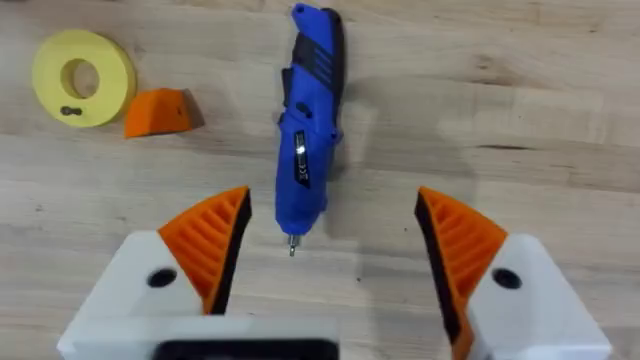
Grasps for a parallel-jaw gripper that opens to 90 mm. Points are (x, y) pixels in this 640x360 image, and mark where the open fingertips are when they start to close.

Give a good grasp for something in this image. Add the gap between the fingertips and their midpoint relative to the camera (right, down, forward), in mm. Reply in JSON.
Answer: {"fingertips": [[140, 87], [160, 143]], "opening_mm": 47, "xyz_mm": [-143, -49, 301]}

